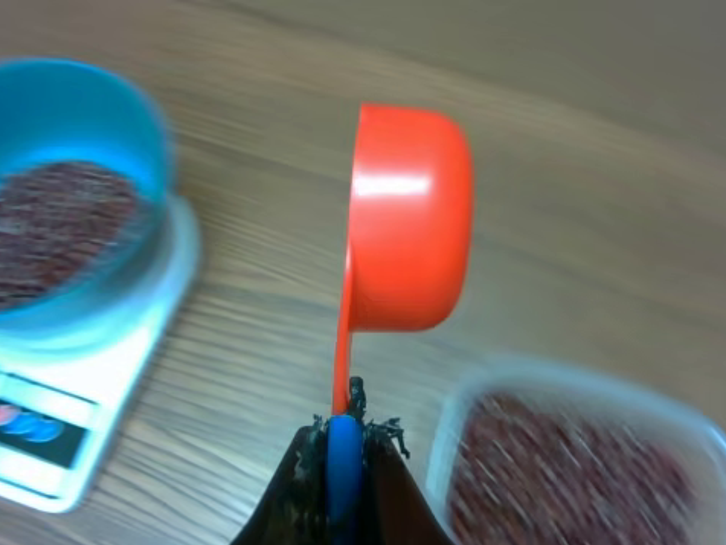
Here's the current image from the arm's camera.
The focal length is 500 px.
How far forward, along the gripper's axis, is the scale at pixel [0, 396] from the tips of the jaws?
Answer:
0.164 metres
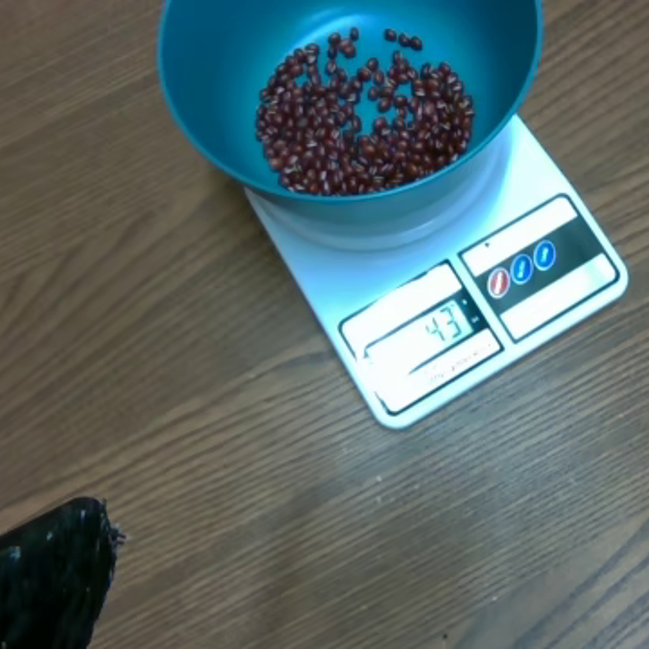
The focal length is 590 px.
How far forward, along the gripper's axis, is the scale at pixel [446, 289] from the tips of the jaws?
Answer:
0.213 metres
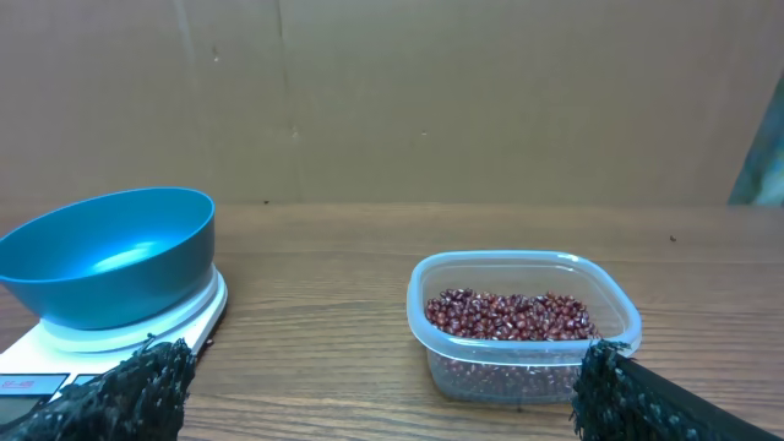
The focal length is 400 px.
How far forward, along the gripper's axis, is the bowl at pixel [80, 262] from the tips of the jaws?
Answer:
0.258 metres
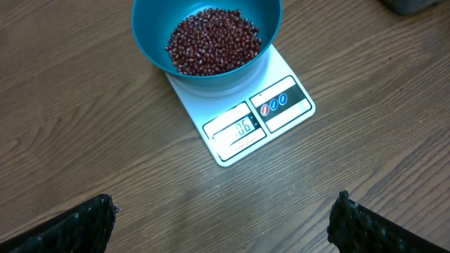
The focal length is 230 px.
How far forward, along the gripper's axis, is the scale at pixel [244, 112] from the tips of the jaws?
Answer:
0.212 metres
